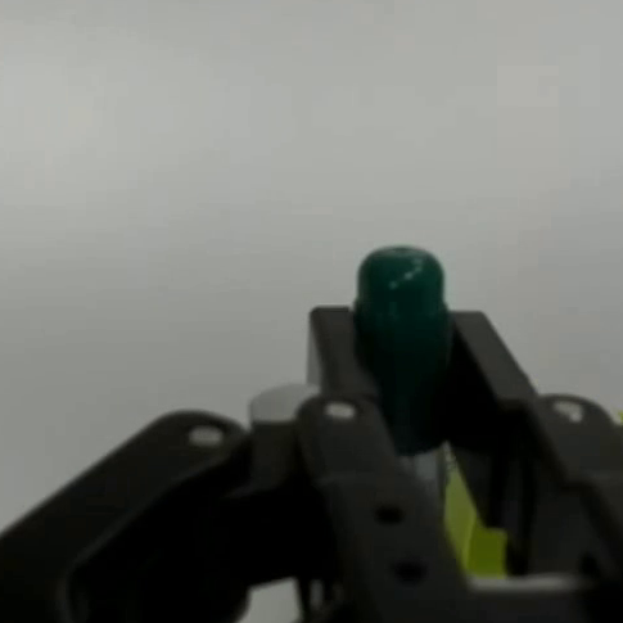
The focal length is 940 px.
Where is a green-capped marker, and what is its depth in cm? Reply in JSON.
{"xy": [403, 326], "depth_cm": 15.4}
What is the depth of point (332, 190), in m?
0.352
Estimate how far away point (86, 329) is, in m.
0.328
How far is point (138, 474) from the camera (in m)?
0.113
